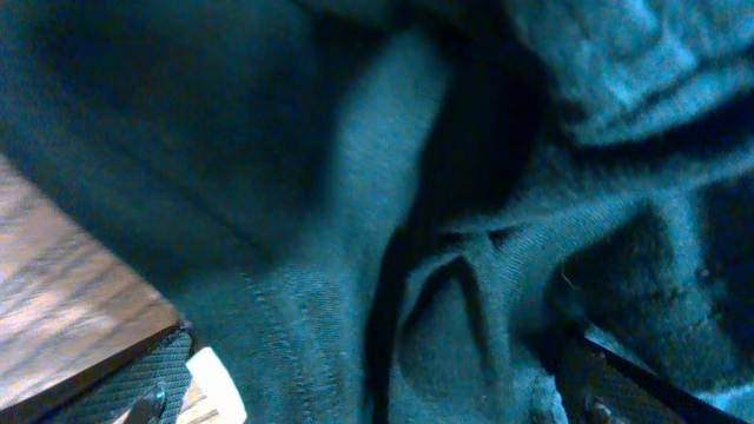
Tell me how far the end effector's fingertips are from the dark cloth located at (x=352, y=177). Answer: 1.7 in.
